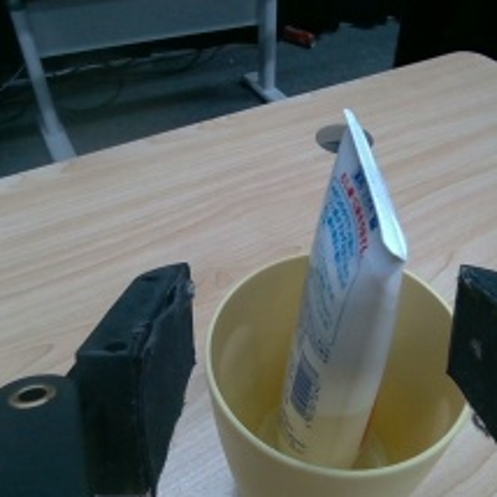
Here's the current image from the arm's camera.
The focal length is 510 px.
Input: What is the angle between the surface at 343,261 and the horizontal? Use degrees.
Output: 69
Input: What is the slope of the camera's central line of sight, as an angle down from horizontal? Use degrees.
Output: 44
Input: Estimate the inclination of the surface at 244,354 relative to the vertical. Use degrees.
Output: 6
